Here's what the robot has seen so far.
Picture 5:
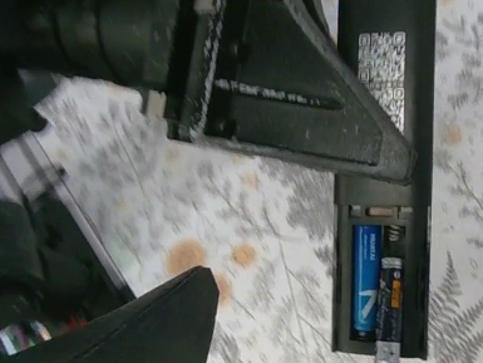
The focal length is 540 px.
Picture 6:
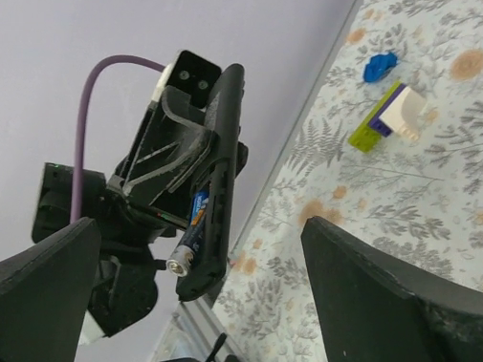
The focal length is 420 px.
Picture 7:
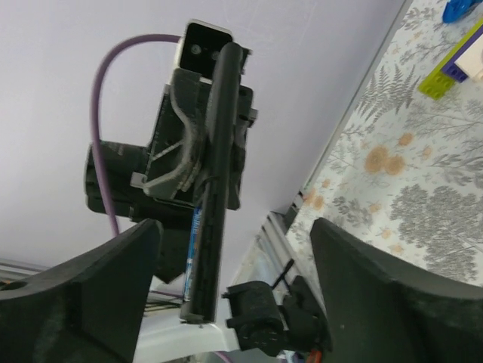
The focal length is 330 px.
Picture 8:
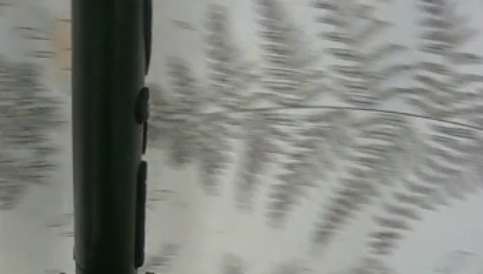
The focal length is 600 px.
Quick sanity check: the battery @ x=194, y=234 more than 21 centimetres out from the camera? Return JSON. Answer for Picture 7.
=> {"result": false}
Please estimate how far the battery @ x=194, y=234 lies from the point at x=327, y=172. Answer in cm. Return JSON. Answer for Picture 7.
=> {"result_cm": 49}
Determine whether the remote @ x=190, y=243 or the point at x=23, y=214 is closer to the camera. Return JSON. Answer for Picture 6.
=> {"result": "remote @ x=190, y=243"}
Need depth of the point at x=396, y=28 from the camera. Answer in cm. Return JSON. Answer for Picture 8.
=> {"result_cm": 22}
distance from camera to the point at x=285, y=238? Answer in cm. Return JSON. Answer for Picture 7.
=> {"result_cm": 68}
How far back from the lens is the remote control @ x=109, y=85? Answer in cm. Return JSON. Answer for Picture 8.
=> {"result_cm": 10}
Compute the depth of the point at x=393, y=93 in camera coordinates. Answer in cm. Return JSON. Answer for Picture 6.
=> {"result_cm": 52}
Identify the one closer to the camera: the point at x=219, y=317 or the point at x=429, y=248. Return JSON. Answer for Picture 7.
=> {"result": "point at x=429, y=248"}
